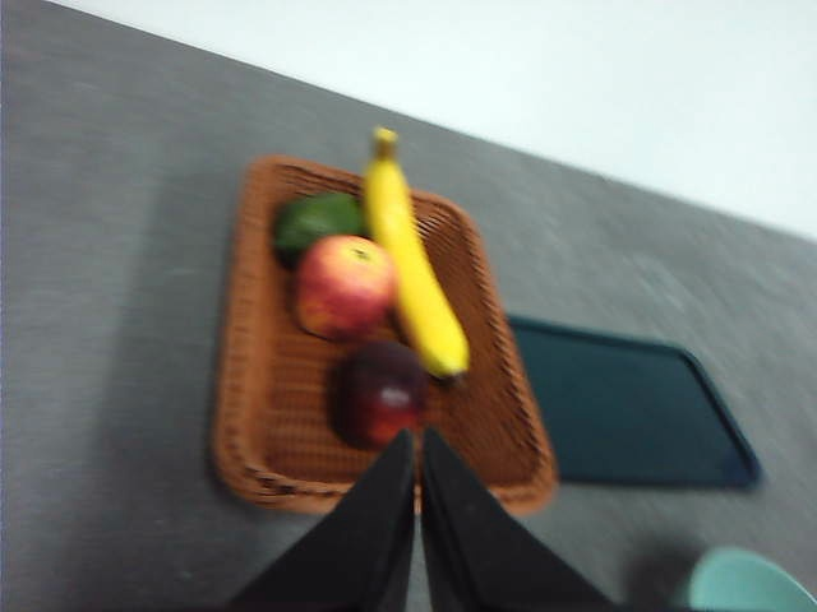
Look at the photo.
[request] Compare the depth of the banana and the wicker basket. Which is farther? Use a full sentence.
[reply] Between the wicker basket and the banana, the one that lies farther from the camera is the banana.
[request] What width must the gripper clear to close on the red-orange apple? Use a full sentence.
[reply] The physical width of the red-orange apple comes out to 2.6 inches.
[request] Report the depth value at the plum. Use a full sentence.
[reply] The camera sees the plum at a depth of 13.1 inches.
